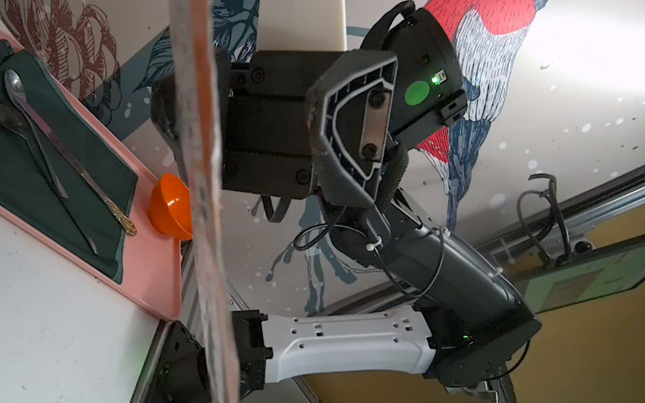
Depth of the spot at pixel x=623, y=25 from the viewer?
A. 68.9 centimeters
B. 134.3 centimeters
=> A
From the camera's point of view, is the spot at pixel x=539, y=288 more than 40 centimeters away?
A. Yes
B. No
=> A
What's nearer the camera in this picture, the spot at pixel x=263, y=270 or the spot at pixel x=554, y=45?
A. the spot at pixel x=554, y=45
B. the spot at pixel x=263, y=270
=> A
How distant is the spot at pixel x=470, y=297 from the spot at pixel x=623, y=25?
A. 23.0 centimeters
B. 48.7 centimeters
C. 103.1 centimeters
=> B
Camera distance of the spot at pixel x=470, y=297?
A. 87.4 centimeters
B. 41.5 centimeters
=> B
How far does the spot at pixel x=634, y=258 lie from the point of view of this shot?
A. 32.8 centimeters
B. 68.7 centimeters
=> B
